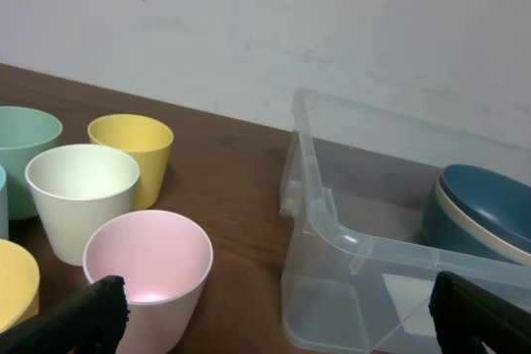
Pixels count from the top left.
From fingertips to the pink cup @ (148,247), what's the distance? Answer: Something like 17.0 cm.
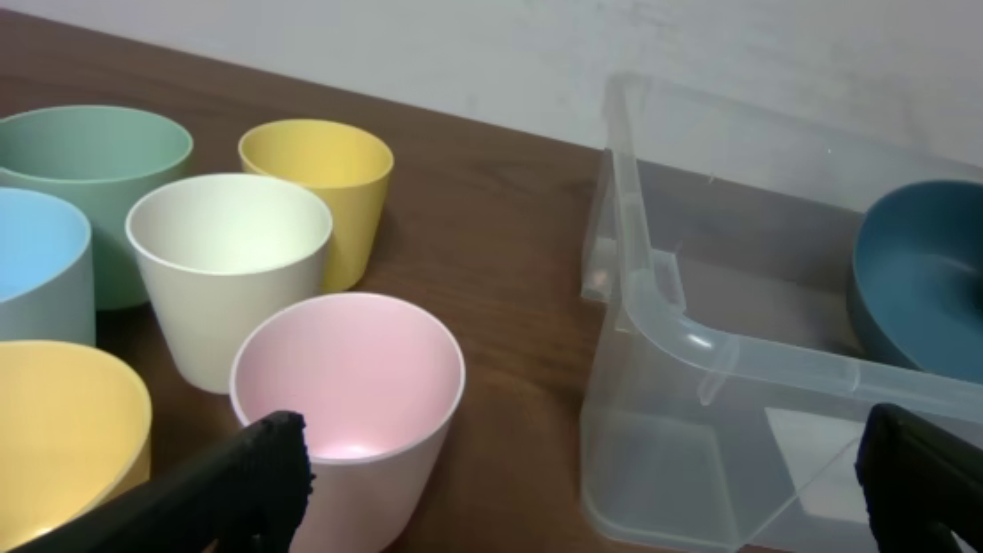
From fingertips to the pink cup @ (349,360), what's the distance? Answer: Something like 17.0 cm.
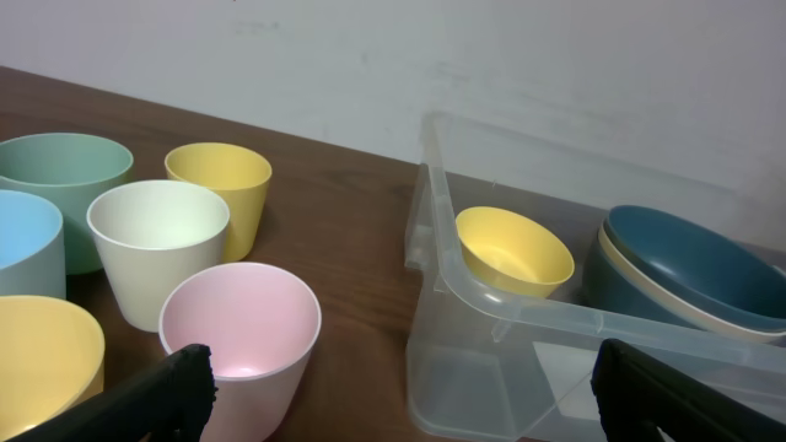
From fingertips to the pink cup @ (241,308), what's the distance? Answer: Something like 17.0 cm.
